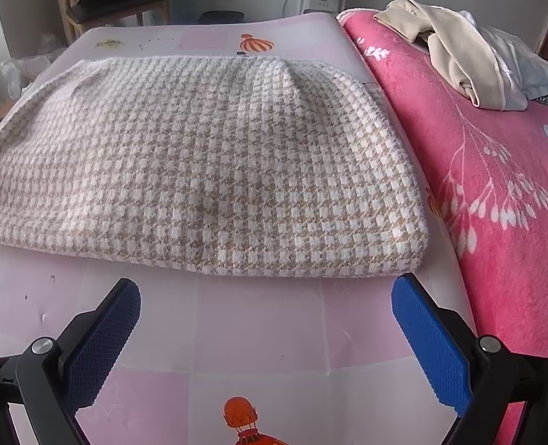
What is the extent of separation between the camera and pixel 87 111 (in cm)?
26.7

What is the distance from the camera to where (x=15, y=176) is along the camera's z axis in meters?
0.24

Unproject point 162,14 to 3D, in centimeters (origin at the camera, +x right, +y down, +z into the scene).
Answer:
(-45.1, -83.1, 100.0)

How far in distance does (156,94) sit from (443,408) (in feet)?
1.27

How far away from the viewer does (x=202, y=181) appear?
0.793ft

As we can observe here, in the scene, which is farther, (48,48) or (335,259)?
(48,48)

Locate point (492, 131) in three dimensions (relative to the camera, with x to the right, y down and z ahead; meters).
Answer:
(0.318, -0.122, 0.359)

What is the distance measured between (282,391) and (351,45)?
52.6cm

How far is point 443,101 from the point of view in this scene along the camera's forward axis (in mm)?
374

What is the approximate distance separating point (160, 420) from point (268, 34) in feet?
2.04

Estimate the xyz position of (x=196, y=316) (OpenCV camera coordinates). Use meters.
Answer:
(-0.058, 0.072, 0.224)

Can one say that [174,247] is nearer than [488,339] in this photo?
No

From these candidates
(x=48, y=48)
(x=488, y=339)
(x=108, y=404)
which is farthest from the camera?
(x=48, y=48)

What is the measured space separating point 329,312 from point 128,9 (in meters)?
1.23

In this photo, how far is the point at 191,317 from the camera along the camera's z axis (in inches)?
8.79

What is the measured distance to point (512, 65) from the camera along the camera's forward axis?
423mm

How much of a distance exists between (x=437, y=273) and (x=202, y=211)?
0.21m

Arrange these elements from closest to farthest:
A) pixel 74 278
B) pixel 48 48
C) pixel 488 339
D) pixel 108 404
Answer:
pixel 488 339 < pixel 108 404 < pixel 74 278 < pixel 48 48

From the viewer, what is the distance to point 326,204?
0.26 metres

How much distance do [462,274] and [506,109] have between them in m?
0.37

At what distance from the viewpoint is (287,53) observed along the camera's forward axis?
0.48 m

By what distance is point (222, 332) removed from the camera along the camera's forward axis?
0.22m

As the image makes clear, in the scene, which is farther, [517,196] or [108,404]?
[517,196]
